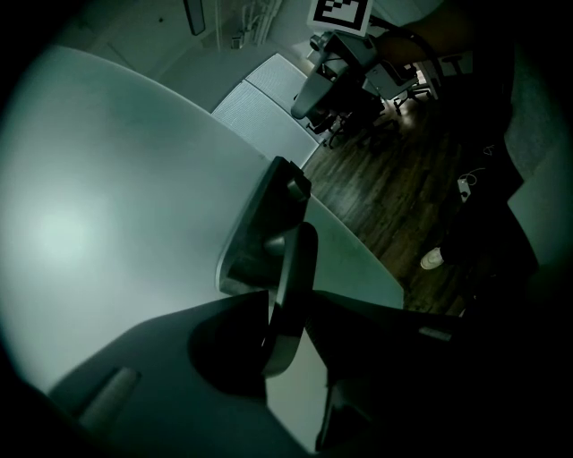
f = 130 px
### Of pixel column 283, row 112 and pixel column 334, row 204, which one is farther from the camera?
Pixel column 283, row 112

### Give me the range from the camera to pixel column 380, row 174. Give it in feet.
3.8 feet

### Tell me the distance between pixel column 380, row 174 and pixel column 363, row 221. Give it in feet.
1.8 feet

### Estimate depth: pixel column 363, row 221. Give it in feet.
3.7 feet

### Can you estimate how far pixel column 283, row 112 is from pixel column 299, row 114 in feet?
9.4 feet

